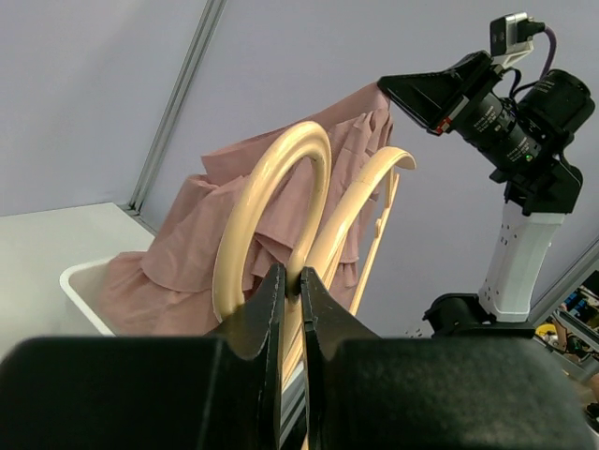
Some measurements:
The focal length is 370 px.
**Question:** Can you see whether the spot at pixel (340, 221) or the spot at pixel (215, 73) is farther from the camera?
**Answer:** The spot at pixel (215, 73).

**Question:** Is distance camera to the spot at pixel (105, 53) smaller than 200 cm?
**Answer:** Yes.

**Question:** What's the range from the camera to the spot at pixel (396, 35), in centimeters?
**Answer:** About 78.5 cm.

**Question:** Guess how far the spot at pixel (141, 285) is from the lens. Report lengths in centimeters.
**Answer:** About 51.6 cm.

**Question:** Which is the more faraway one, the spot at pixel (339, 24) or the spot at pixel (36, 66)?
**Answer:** The spot at pixel (339, 24).

